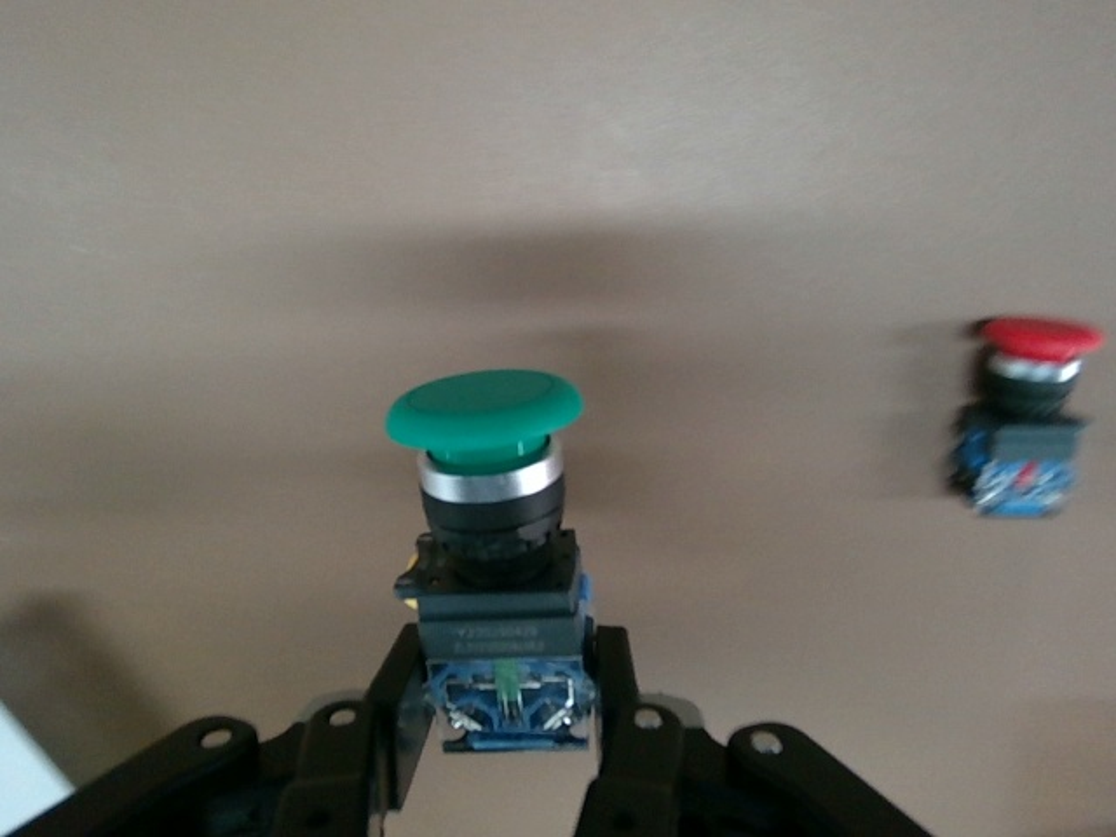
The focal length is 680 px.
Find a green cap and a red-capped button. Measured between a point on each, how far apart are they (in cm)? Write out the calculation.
Green cap: at (485, 417), depth ≈ 12.5 cm
Red-capped button: at (1020, 412), depth ≈ 26.5 cm
Difference across the image ≈ 19.6 cm
Depth difference = 26.5 - 12.5 = 14.0 cm
Total distance = √(difference across the image² + depth difference²) = √(19.6² + 14.0²) = 24.1 cm
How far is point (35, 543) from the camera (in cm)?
34.2
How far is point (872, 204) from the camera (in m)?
0.266
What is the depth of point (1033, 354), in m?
0.252
